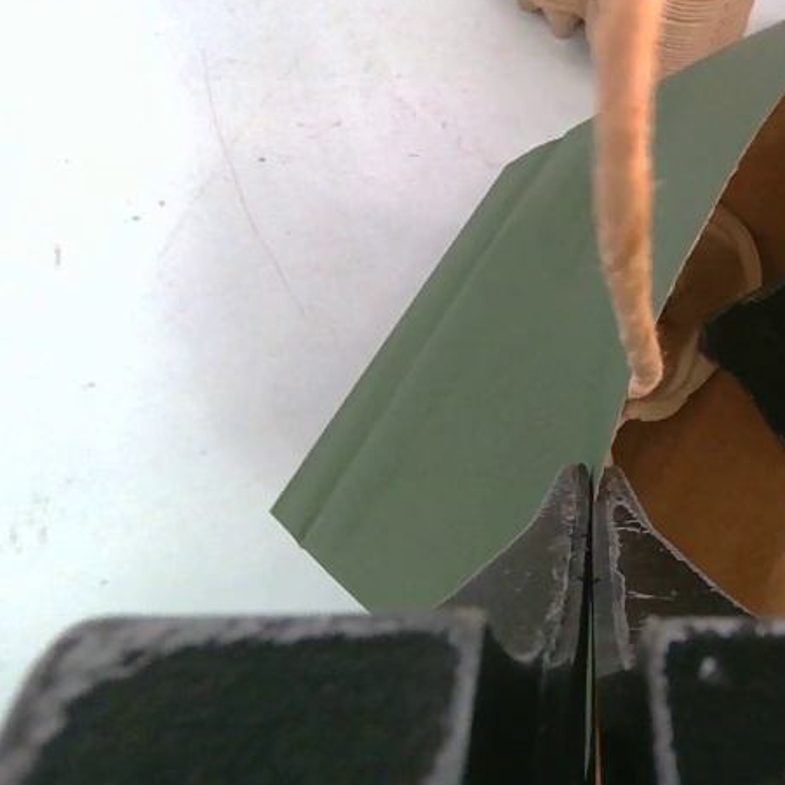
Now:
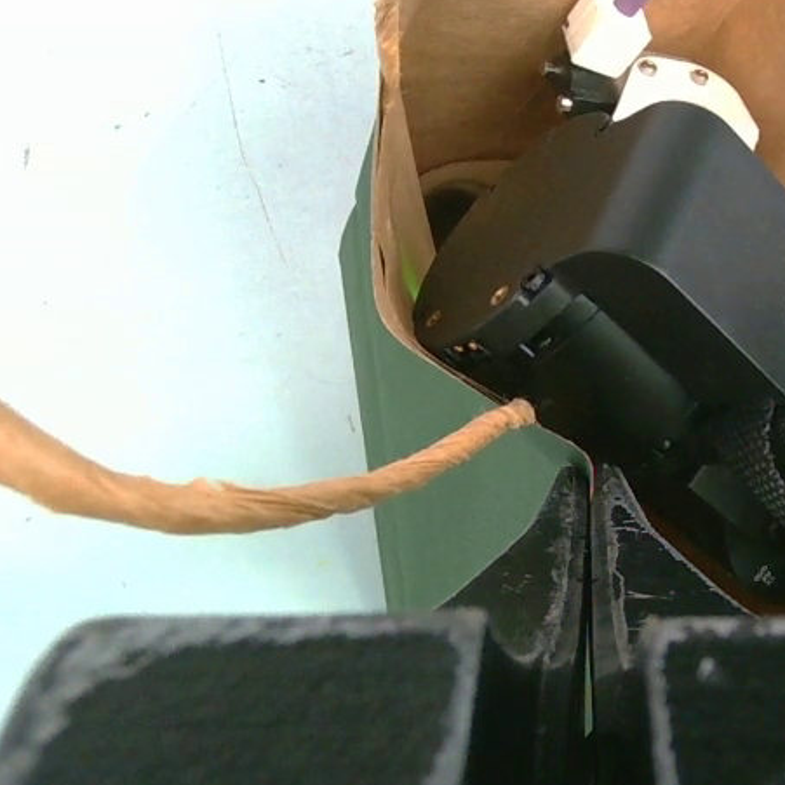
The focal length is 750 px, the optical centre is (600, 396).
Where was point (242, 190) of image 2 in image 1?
[257, 258]
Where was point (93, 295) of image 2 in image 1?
[132, 370]
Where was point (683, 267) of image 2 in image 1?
moved
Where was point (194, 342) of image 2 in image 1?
[231, 401]
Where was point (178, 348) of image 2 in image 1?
[217, 409]
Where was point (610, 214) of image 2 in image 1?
moved
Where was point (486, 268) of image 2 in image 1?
moved
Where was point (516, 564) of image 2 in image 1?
on the gripper
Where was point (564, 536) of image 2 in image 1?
on the gripper
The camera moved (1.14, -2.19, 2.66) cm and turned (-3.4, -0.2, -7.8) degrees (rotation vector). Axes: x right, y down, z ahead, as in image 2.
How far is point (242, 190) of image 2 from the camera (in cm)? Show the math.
Same point in image 1: (257, 258)
Lens distortion: small
With the camera's turn undone = (257, 258) rotated by (3.4, 0.2, 7.8) degrees = (280, 166)
Shift in x = 280 - 242 = 38 px
Pixels from centre = 280 - 600 = -320 px
Depth = (focal length * move right - pixels from centre * move ahead) / shift = (750 * 1.14 - (-320) * 2.66) / 38 = (855 - (-851.2)) / 38 = 1706.2 / 38 = 44.9 cm
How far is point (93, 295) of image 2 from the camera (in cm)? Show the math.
Same point in image 1: (132, 370)
Lens distortion: small
With the camera's turn undone = (132, 370) rotated by (3.4, 0.2, 7.8) degrees = (144, 262)
Shift in x = 144 - 93 = 51 px
Pixels from centre = 144 - 600 = -456 px
Depth = (focal length * move right - pixels from centre * move ahead) / shift = (750 * 1.14 - (-456) * 2.66) / 51 = (855 - (-1212.96)) / 51 = 2067.96 / 51 = 40.5 cm
